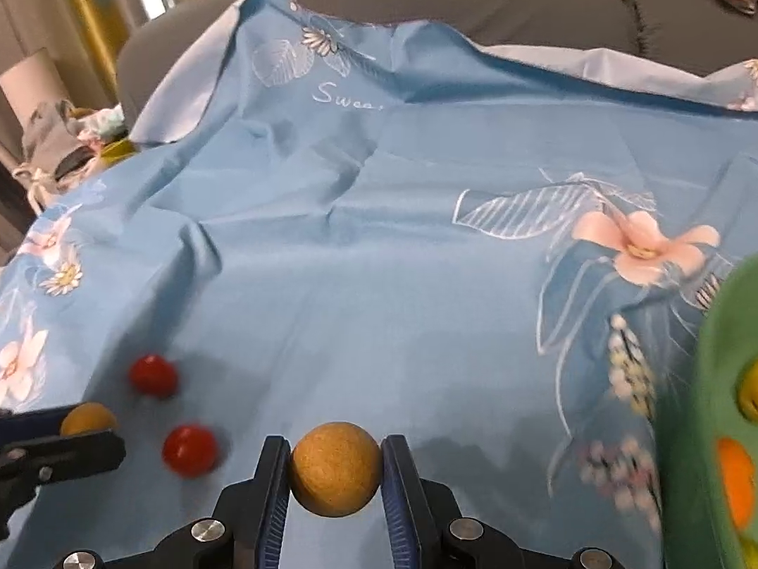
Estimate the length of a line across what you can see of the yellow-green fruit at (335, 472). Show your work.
Physical size ≈ 2.5 cm
Edge pixels: (335, 422), (335, 517)
Size in the image = 517 - 422 = 95 px
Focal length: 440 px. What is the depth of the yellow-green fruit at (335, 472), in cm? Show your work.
Depth = focal length * physical size / size in the image = 440 * 2.5 / 95 = 11.6 cm
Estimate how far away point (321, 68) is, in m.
0.466
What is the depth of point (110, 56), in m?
0.861
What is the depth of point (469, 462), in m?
0.182
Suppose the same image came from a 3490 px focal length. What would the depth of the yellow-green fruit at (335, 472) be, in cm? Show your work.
Depth = focal length * physical size / size in the image = 3490 * 2.5 / 95 = 91.8 cm
